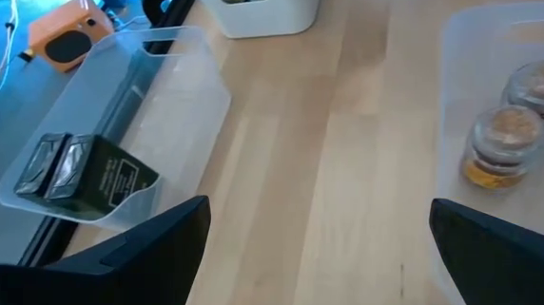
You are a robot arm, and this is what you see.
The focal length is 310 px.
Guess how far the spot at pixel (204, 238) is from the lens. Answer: 0.102 m
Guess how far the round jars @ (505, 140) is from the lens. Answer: 0.173 m
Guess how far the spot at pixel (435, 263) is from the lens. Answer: 0.207 m
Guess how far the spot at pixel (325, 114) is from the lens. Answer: 0.298 m
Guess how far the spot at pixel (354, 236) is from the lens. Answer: 0.234 m
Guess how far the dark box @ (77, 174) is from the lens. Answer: 0.236 m
